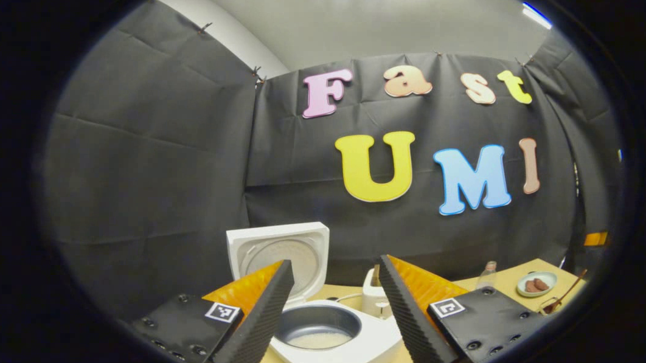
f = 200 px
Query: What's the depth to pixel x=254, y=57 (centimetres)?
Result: 197.8 centimetres
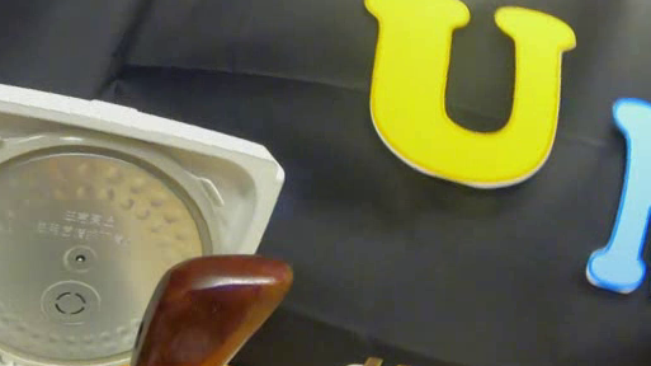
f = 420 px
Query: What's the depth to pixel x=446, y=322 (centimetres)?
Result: 56.4 centimetres
